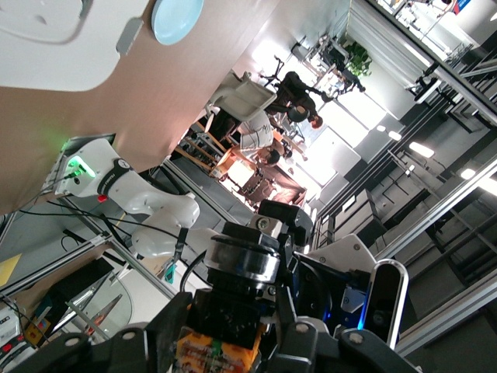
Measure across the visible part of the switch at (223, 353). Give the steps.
True size ~ 3.5 cm
Edge pixels: (176, 349), (256, 357)
Apparent size = sqrt((256 - 176)**2 + (357 - 349)**2) = 80 px
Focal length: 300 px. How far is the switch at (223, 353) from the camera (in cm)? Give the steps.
Distance = focal length * true size / apparent size = 300 * 3.5 / 80 = 13.1 cm
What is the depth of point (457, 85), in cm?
125.7
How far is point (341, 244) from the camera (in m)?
0.385
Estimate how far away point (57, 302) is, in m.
1.599
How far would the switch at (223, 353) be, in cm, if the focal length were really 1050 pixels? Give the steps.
Distance = focal length * true size / apparent size = 1050 * 3.5 / 80 = 45.9 cm
